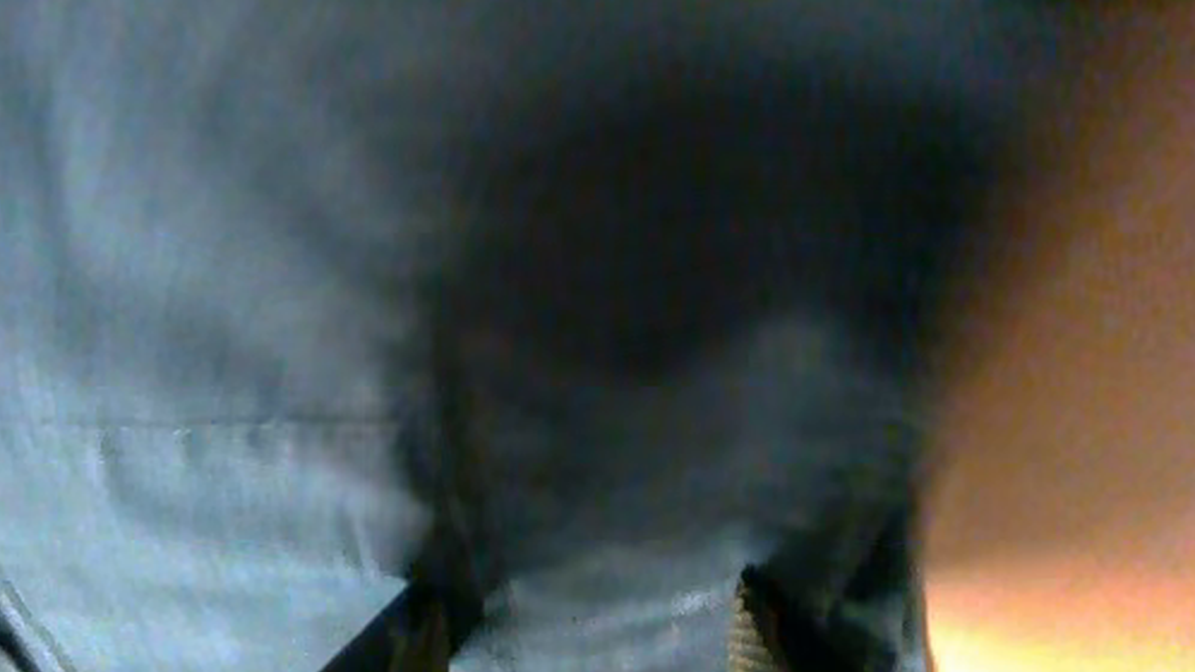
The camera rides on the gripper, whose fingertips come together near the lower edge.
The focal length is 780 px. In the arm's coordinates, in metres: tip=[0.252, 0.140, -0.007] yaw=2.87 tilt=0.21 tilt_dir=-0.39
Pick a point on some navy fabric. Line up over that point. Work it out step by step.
Navy fabric: pixel (190, 286)
Where the gripper would land: (612, 556)
Offset right in the picture ≈ -0.054 m
Offset up in the picture ≈ 0.038 m
Picture right, in the arm's axes = (cos(yaw), sin(yaw)) = (cos(2.87), sin(2.87)) = (-0.963, 0.268)
Picture up, in the arm's axes = (-sin(yaw), cos(yaw)) = (-0.268, -0.963)
Move = offset right · picture right + offset up · picture up = -0.054 · (-0.963, 0.268) + 0.038 · (-0.268, -0.963) = (0.042, -0.051) m
Goal = tip + move = (0.252, 0.140) + (0.042, -0.051) = (0.294, 0.089) m
Distance to move = √(0.042² + (-0.051)²) = 0.066 m
Lined up before moving (within 0.02 m)? 0.066 ≥ 0.02, so no
